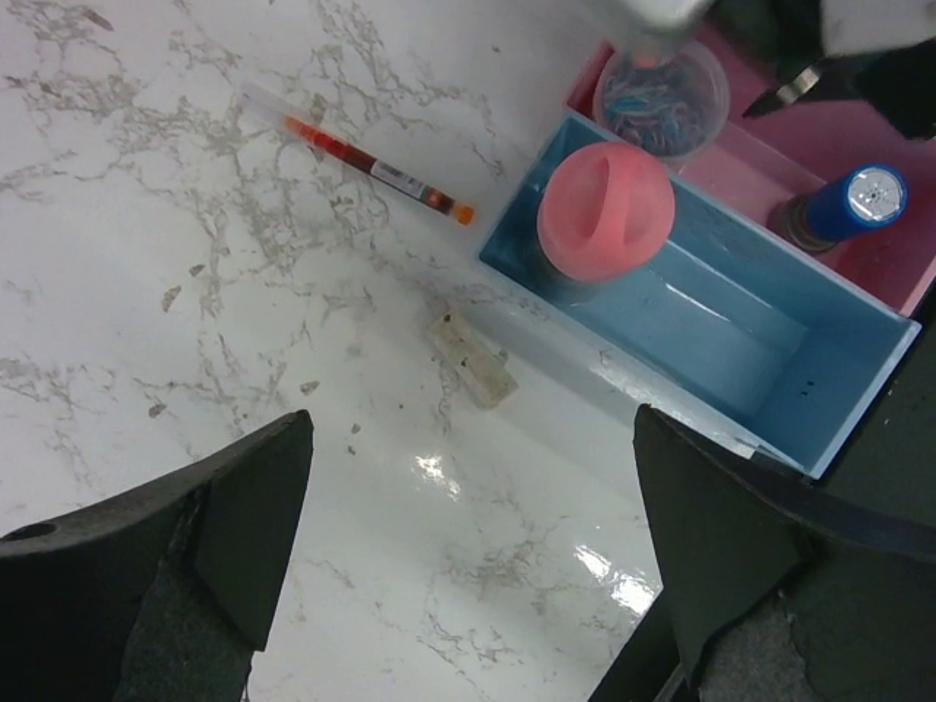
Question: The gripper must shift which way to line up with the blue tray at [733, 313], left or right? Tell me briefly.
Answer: Right, that's it.

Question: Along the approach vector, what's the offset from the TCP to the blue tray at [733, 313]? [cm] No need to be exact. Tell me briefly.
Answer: Around 13 cm forward.

